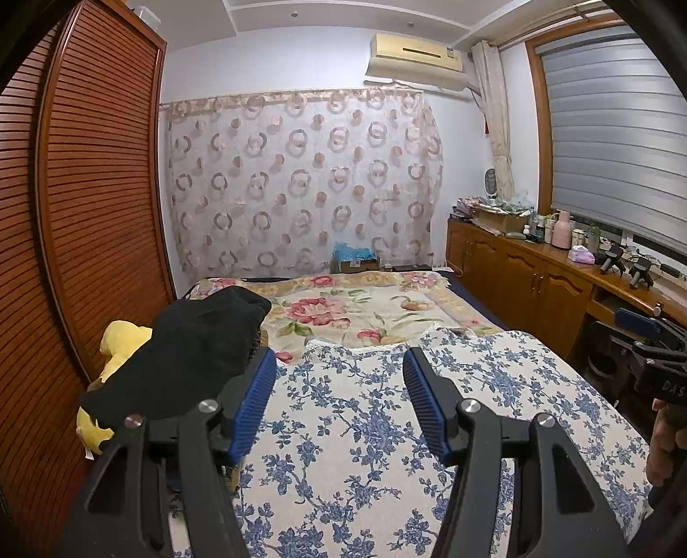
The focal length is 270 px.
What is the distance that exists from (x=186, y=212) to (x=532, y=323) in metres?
2.59

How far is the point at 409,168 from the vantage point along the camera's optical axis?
2044 millimetres

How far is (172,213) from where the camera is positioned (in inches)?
72.67

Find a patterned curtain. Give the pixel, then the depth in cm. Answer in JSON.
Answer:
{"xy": [298, 179], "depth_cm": 197.3}

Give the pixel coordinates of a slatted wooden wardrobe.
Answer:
(79,210)

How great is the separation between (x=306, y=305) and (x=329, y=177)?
1188mm

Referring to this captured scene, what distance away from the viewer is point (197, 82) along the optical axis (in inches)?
60.12

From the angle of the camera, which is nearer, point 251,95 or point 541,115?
point 541,115

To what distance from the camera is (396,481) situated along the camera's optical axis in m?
0.23

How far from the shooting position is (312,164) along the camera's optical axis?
1953mm

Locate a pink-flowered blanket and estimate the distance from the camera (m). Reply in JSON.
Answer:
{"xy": [352, 311], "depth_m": 1.202}

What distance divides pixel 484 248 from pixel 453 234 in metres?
0.45

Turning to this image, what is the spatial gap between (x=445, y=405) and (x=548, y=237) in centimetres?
196.1

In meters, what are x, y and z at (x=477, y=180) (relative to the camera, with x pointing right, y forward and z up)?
(1.247, 2.197, 0.921)

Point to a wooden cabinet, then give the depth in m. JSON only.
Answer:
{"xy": [541, 280], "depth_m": 1.263}

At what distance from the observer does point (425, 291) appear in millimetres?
1393

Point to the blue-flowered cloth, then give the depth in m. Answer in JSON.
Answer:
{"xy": [366, 431], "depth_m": 0.304}

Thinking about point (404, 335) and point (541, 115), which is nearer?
point (404, 335)

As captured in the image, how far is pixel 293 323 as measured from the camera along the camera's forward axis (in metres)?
1.10

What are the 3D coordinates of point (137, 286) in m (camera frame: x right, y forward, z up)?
(-0.817, 0.853, -0.026)

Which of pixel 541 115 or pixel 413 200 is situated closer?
pixel 541 115

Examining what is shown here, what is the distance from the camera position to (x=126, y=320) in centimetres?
74.6
